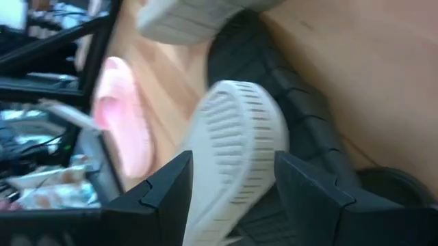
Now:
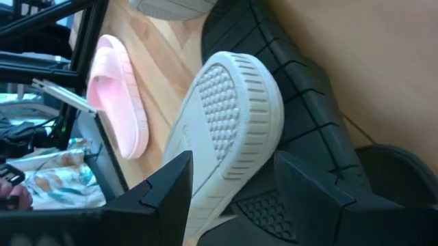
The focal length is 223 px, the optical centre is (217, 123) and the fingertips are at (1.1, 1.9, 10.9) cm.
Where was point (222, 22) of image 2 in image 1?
[225, 48]
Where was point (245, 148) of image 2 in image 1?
[250, 174]
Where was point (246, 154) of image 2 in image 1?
[251, 179]
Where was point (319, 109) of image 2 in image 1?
[321, 135]
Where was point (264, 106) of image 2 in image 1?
[268, 133]
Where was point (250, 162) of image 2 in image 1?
[255, 187]
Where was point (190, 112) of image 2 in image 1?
[195, 135]
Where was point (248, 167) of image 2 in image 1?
[253, 191]
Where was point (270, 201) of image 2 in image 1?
[276, 225]
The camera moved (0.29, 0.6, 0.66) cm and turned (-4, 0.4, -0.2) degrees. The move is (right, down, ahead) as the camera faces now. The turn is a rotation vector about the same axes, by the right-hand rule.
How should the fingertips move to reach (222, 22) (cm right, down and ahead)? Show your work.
Same point in image 1: (225, 48)
Lens distortion: small
With the camera's turn undone = (225, 48) rotated by (4, -0.4, 0.2) degrees = (224, 30)
Shift in y = 30 − 22 = 8 px, too small to triangulate
Estimated depth ≈ 21.1 cm
Right of the camera = (x − centre x) × depth ÷ focal length = (222 − 217) × 21.1 ÷ 223 = 0.5 cm
Down from the camera = (y − centre y) × depth ÷ focal length = (22 − 123) × 21.1 ÷ 223 = -9.6 cm
From the fingertips = (right, down, depth) − fingertips = (0.5, -9.6, 21.1) − (1.1, 1.9, 10.9) = (-0.6, -11.5, 10.2) cm
Between the fingers? no
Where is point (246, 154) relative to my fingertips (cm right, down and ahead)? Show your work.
Same point in image 1: (251, 179)
Lens distortion: small
With the camera's turn undone = (251, 179) rotated by (4, -0.4, 0.2) degrees = (249, 163)
Shift in y = 163 − 154 = 9 px, too small to triangulate
Estimated depth ≈ 12.6 cm
Right of the camera = (x − centre x) × depth ÷ focal length = (246 − 217) × 12.6 ÷ 223 = 1.6 cm
Down from the camera = (y − centre y) × depth ÷ focal length = (154 − 123) × 12.6 ÷ 223 = 1.8 cm
From the fingertips = (right, down, depth) − fingertips = (1.6, 1.8, 12.6) − (1.1, 1.9, 10.9) = (0.5, -0.1, 1.7) cm
Between the fingers? no
